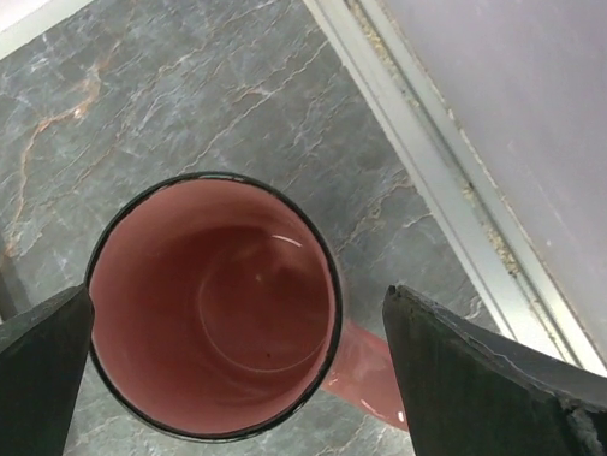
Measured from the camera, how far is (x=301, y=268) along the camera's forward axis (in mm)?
241

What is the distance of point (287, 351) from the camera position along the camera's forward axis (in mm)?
244

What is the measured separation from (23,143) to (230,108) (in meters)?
0.135

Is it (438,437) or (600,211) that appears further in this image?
(600,211)

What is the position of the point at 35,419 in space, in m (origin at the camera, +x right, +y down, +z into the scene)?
(-0.056, 0.040, 0.102)

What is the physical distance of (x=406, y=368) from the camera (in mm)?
133

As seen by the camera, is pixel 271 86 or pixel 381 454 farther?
pixel 271 86

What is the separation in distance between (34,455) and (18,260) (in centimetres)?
23.1

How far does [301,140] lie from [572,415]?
0.235 m

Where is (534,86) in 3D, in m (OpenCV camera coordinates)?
(0.090, -0.056, 0.219)

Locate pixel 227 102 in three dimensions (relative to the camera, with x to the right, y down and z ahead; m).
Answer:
(-0.044, -0.072, 0.298)

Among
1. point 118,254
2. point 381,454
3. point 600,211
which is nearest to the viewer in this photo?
point 118,254

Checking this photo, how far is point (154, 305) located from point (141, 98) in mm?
155

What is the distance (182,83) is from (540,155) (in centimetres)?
19.4

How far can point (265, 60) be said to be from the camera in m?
0.300

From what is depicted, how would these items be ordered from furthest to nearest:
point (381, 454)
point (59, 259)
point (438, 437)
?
point (59, 259), point (381, 454), point (438, 437)

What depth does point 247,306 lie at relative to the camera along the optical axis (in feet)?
0.815

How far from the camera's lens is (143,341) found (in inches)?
7.38

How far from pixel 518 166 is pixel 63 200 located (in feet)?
0.831

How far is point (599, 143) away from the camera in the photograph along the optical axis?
0.195 meters

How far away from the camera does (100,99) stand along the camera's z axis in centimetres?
30.8

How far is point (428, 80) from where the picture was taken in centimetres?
30.1
